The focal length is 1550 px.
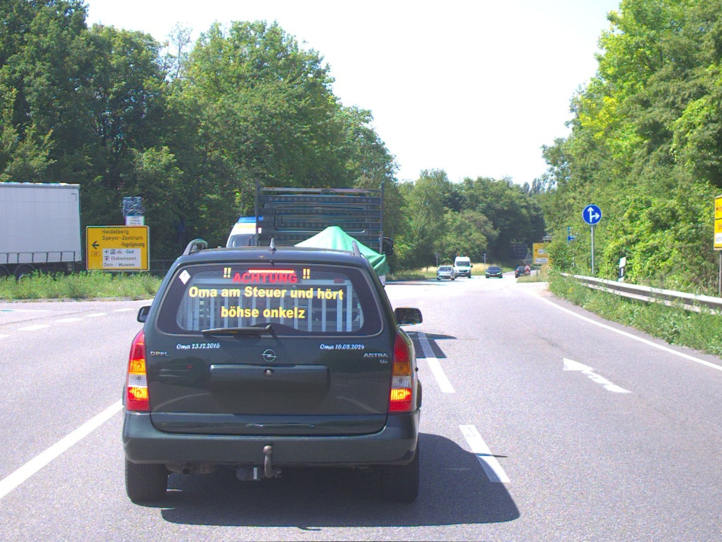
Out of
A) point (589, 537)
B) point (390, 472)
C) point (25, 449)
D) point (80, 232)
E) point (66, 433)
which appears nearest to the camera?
point (589, 537)

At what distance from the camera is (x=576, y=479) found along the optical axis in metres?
9.81

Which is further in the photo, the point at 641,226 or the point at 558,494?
the point at 641,226

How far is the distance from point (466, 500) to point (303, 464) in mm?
1378

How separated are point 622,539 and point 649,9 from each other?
48.2 m

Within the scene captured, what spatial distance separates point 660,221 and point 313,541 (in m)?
38.4

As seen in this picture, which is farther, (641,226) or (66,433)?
(641,226)

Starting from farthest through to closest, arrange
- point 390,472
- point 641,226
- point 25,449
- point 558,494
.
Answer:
point 641,226
point 25,449
point 558,494
point 390,472

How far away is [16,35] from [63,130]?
762 centimetres

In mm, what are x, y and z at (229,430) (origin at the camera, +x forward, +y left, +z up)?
(7941, 674, -812)

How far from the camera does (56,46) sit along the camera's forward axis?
69350 millimetres

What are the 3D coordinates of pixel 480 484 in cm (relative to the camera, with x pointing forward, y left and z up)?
(956, -74, -131)

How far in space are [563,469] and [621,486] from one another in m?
0.76

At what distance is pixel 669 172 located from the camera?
1982 inches

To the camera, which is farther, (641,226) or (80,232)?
(80,232)

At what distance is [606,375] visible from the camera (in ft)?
59.1

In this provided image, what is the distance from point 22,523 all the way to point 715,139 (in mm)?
33308

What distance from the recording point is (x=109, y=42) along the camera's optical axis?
7222 cm

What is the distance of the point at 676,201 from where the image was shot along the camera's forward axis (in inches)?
1777

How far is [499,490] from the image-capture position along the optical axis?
30.0 feet

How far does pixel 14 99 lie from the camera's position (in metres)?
67.7

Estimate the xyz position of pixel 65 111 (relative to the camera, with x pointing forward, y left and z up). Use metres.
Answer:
(76.02, 14.57, 7.80)

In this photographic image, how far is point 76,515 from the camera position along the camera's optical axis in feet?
27.4
